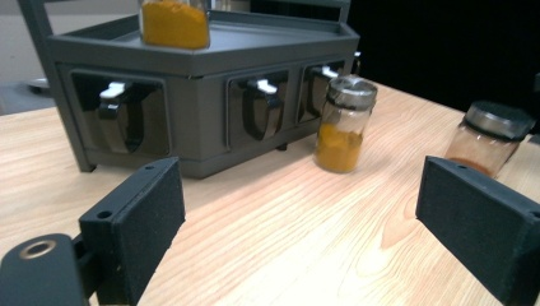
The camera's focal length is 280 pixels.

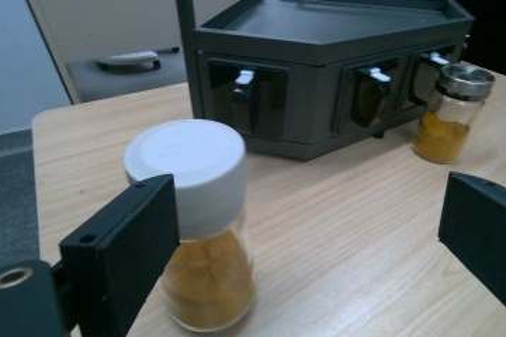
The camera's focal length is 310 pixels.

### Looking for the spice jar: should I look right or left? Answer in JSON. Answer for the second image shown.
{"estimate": "right"}

